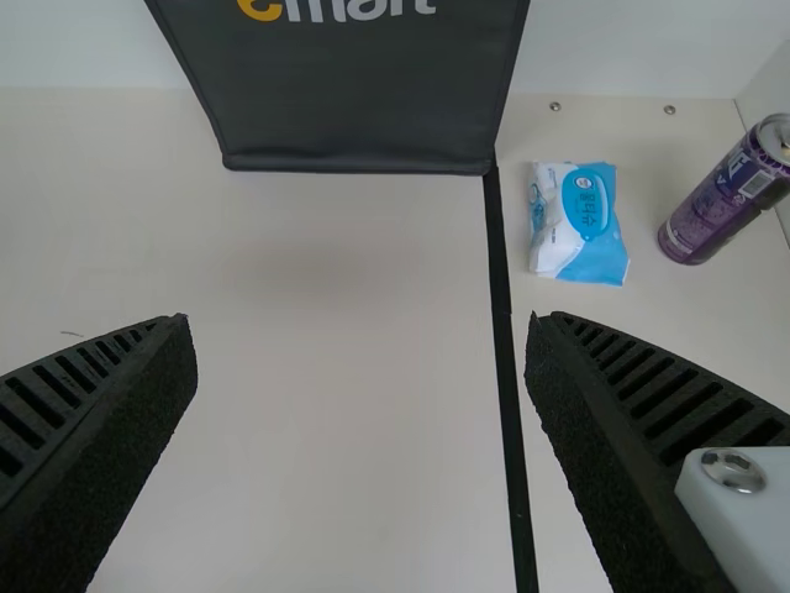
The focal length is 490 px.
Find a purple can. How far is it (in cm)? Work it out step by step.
Location: (728, 193)
Edges: (712, 170), (759, 214)
Size in the image = sqrt((759 - 712)^2 + (214 - 170)^2) = 64 px
Actual size: about 5.3 cm
Depth = focal length * actual size / size in the image = 490 * 5.3 / 64 = 40.6 cm
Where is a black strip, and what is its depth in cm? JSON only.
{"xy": [506, 358], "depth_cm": 45.4}
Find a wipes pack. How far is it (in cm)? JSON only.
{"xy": [577, 224], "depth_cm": 45.3}
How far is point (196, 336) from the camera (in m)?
0.459
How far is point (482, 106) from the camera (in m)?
0.469
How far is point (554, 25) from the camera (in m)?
0.520
